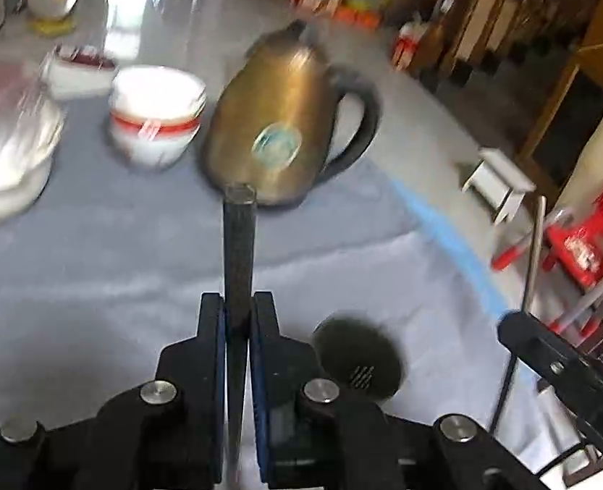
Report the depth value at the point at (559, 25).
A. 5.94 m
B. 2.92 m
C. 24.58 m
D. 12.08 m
B
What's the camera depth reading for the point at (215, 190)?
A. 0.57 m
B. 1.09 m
A
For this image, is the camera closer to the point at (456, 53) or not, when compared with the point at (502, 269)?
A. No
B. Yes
A
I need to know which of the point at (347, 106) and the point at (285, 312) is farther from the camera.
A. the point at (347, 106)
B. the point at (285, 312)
A
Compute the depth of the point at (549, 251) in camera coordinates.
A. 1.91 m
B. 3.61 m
A
